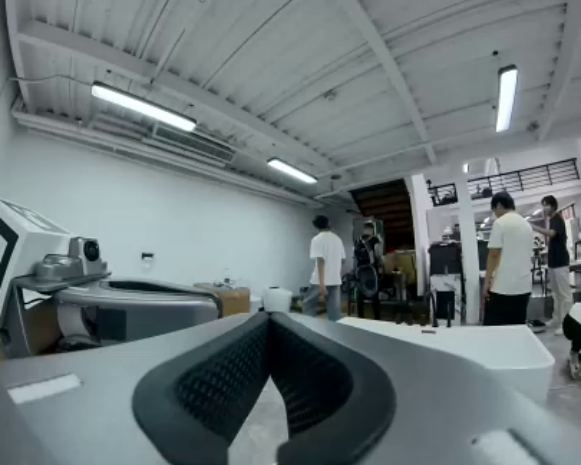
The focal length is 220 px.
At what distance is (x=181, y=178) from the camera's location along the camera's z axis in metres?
3.256

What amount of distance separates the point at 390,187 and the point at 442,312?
8.760ft

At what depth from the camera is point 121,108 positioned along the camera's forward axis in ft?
6.402

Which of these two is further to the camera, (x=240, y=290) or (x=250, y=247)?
(x=250, y=247)

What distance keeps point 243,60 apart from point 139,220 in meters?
2.558

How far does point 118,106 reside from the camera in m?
1.912

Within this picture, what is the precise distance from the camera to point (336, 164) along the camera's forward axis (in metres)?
3.888

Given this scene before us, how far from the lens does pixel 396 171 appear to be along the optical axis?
378.5cm

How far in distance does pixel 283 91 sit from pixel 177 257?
2.810 m

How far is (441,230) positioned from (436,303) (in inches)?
96.02

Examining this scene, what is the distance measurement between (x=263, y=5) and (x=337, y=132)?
2025 mm

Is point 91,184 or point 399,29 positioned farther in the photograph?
point 91,184

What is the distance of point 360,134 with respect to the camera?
2.901m

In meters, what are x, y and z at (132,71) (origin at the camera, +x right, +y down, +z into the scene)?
(-1.399, -1.406, 1.315)

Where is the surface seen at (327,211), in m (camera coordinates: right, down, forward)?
(1.035, -0.562, 5.972)

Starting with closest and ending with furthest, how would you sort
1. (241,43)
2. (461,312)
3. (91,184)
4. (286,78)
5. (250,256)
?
1. (241,43)
2. (286,78)
3. (91,184)
4. (461,312)
5. (250,256)

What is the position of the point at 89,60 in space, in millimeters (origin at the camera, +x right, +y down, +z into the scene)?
(-1722, -1425, 1054)

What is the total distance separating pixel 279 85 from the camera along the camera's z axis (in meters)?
1.937

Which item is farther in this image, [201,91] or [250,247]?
[250,247]

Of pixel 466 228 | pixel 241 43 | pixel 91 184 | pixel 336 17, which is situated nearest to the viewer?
pixel 336 17

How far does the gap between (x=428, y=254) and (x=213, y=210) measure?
4.314m

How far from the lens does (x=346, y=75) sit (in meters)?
1.790

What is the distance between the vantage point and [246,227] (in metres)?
4.203
